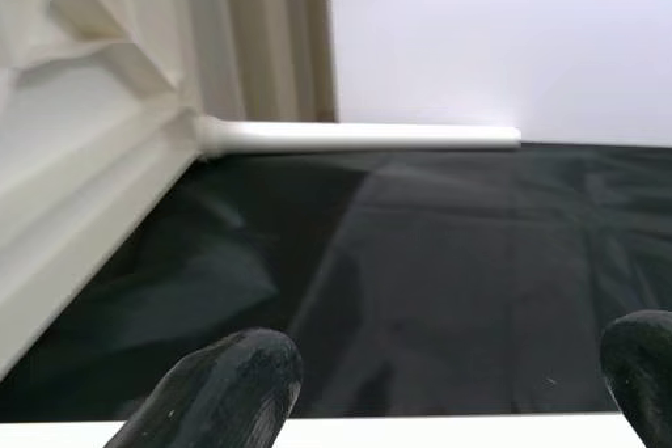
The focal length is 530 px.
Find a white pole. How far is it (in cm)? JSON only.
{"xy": [220, 136], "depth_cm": 52.4}
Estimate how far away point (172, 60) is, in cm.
46.4
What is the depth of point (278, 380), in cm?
9.2
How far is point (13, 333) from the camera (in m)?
0.278
